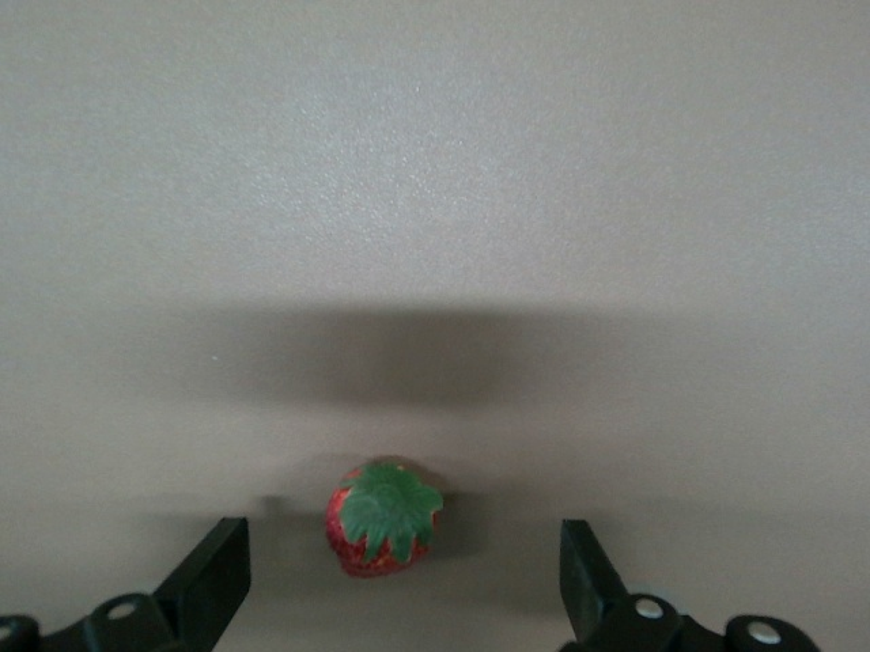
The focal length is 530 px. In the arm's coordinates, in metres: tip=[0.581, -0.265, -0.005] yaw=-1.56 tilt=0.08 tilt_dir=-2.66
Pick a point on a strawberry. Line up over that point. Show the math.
Strawberry: pixel (382, 510)
Going straight down, the gripper lands at: (406, 530)
Error right in the image ≈ -0.007 m
Error up in the image ≈ 0.013 m
Image right, in the arm's axes = (cos(yaw), sin(yaw)) = (cos(-1.56), sin(-1.56)) = (0.011, -1.000)
Image up, in the arm's axes = (-sin(yaw), cos(yaw)) = (1.000, 0.011)
Move = error right × image right + error up × image up = -0.007 × (0.011, -1.000) + 0.013 × (1.000, 0.011) = (0.013, 0.007) m
Target = tip + move = (0.581, -0.265) + (0.013, 0.007) = (0.594, -0.258) m
Distance to move = √(0.013² + 0.007²) = 0.015 m
Lined up already (within 0.02 m)? 0.015 < 0.02, so yes
